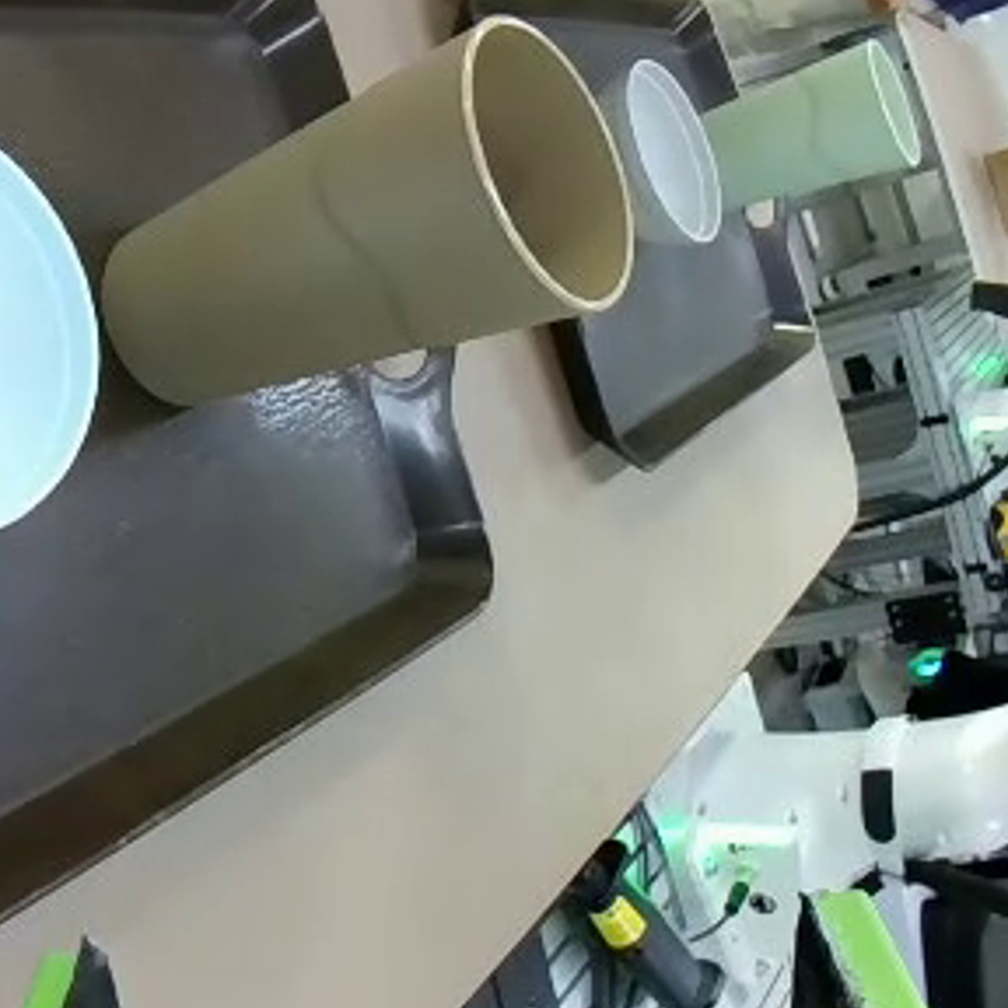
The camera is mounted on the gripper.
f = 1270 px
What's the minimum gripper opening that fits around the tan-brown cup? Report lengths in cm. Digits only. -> 7
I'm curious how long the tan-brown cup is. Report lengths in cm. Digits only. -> 17
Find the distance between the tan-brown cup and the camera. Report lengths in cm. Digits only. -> 32
